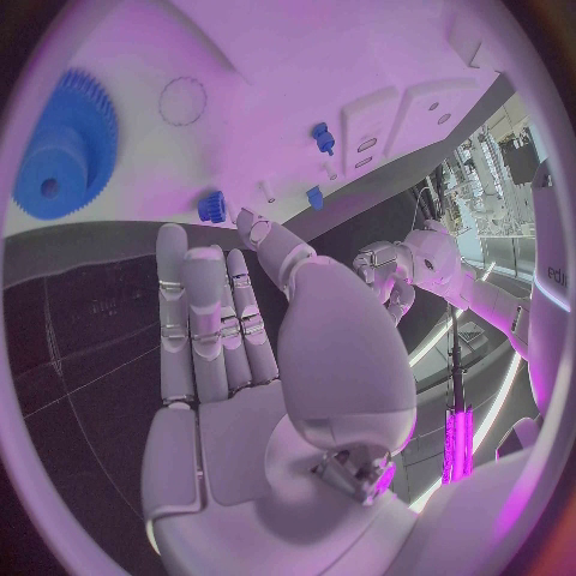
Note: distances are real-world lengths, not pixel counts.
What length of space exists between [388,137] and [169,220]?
24.5 cm

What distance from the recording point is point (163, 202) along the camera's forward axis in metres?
0.10

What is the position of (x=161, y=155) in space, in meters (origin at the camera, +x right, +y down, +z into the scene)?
(-0.071, -0.062, 0.066)

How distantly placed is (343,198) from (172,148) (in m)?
0.34

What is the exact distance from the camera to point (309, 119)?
3.72 inches

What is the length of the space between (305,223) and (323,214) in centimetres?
4.9

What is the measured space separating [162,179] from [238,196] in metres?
0.08

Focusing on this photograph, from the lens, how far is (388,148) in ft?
0.49

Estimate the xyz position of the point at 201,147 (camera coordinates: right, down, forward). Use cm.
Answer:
(-5.1, -7.0, 7.9)

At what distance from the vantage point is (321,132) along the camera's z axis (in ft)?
0.34

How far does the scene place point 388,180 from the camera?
0.30 m

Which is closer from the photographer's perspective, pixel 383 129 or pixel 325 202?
pixel 383 129

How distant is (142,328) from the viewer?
19.03 inches

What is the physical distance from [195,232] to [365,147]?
21.1 cm

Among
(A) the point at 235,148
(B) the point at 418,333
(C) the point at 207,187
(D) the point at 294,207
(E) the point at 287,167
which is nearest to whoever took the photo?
(A) the point at 235,148

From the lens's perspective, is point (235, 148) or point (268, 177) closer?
point (235, 148)

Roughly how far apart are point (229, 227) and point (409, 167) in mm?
390

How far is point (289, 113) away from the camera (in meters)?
0.08

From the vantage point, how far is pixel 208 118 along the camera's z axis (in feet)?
0.21

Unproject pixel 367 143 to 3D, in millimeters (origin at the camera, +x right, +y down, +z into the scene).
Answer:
(91, -123, 131)

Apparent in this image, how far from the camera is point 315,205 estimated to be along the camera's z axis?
0.22 meters

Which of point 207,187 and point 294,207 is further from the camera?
point 294,207

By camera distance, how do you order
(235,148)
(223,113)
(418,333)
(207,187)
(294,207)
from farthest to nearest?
(418,333)
(294,207)
(207,187)
(235,148)
(223,113)
